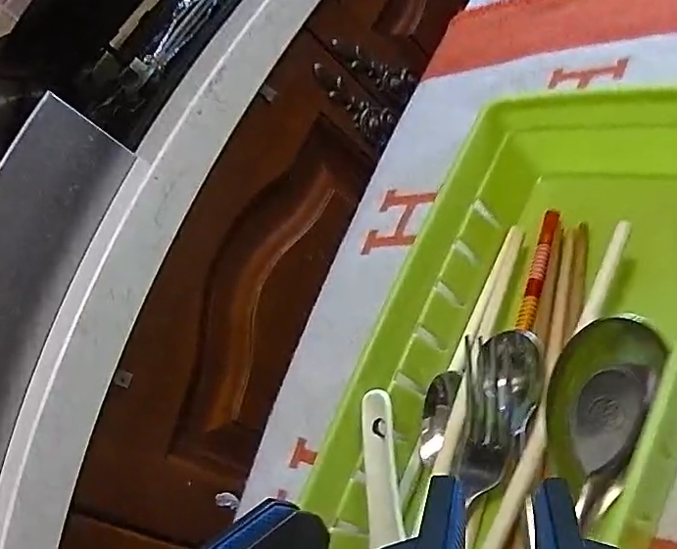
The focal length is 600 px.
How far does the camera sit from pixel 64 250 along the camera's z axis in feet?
1.329

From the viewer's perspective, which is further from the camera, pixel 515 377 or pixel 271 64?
pixel 271 64

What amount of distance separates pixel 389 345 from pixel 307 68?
33.6 centimetres

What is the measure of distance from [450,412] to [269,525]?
0.090m

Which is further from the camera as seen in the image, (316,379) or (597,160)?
(316,379)

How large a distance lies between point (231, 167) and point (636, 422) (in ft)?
1.157

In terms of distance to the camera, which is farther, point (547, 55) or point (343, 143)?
point (343, 143)

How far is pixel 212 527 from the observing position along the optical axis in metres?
0.421

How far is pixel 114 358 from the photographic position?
36.2 cm

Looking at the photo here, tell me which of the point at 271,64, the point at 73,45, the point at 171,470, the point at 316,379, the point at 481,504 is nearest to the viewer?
the point at 481,504

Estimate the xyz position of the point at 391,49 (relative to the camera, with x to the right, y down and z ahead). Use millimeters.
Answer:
(42, -223, 565)

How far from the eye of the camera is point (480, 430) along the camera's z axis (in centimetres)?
20.5

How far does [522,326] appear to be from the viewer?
227mm

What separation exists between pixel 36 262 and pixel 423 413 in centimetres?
30.4

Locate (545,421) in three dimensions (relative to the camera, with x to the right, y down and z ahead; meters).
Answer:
(0.065, 0.046, 0.178)

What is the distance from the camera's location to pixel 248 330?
1.504 ft

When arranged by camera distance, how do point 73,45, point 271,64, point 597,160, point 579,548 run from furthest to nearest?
point 73,45 → point 271,64 → point 597,160 → point 579,548

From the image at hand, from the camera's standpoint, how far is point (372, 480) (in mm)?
214

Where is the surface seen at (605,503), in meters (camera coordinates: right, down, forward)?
(0.082, 0.072, 0.164)

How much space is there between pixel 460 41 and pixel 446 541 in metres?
0.378

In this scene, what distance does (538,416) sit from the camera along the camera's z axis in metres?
0.189

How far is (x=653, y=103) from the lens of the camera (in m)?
0.198

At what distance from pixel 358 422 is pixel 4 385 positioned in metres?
0.289
